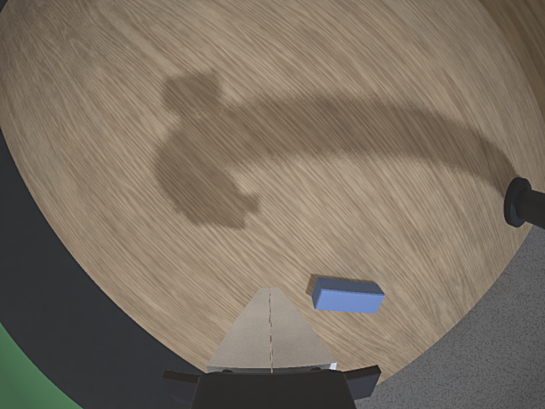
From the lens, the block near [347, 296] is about 25 cm away.
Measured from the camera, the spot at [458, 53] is 21 cm away.
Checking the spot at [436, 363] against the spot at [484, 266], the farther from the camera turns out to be the spot at [436, 363].
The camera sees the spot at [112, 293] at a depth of 30 cm.
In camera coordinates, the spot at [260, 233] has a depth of 27 cm.
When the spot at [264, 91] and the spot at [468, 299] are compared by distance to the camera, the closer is the spot at [264, 91].
